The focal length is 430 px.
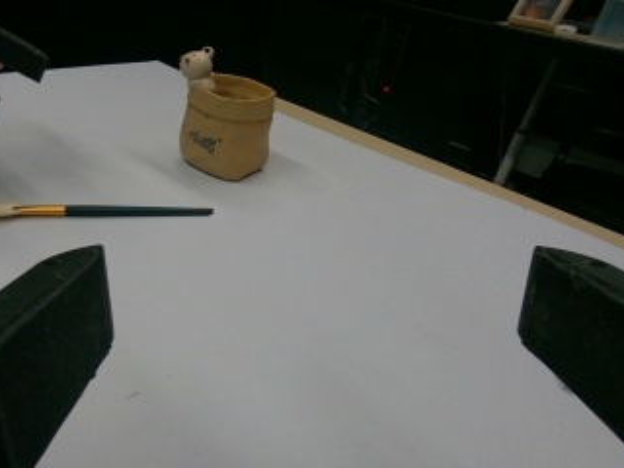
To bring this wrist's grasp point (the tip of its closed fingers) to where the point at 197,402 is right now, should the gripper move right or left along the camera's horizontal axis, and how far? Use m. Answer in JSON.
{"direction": "left", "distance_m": 0.054}

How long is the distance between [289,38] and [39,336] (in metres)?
1.96

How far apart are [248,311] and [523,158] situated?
158.2 cm

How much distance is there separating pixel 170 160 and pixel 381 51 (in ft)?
6.01

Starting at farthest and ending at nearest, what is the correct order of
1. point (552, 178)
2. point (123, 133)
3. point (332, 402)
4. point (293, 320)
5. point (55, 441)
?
point (552, 178), point (123, 133), point (293, 320), point (332, 402), point (55, 441)

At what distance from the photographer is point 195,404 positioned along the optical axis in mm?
197

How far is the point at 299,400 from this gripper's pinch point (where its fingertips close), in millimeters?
123

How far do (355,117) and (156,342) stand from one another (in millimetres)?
1905

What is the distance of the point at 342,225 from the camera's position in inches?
13.98

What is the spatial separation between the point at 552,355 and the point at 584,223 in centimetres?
46.9

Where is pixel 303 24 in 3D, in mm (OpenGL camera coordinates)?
(-39, 884, -1779)

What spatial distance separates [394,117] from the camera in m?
2.07

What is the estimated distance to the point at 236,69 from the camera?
1542 mm

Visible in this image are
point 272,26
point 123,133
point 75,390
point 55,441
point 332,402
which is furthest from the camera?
point 272,26

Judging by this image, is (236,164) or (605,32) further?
(605,32)

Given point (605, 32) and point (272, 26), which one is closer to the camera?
point (605, 32)

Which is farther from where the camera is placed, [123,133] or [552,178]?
[552,178]

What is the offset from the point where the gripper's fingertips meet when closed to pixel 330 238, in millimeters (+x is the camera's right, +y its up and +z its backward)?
(14, 3, -223)

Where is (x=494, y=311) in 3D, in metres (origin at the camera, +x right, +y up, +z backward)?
(0.122, -0.052, -0.295)

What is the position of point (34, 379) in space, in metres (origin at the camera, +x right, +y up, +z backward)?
(-0.040, -0.021, -0.058)

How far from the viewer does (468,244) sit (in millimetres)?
362

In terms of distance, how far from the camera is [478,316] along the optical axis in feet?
0.94

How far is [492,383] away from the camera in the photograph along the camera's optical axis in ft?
0.79

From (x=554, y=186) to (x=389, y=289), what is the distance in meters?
0.96

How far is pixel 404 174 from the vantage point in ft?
1.51

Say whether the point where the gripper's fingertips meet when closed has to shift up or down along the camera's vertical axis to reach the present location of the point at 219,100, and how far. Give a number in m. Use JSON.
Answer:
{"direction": "up", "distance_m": 0.117}

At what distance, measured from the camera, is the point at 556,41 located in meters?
1.07
